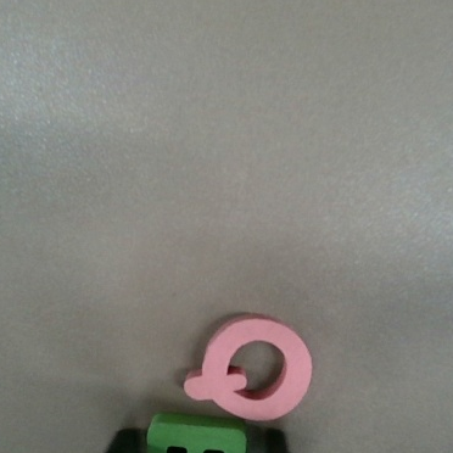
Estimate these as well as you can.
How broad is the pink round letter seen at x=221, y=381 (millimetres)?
Best guess: 32 mm.

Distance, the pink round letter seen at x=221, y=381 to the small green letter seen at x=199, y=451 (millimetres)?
~24 mm

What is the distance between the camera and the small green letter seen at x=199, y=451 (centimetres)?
The depth is 14.7 cm.

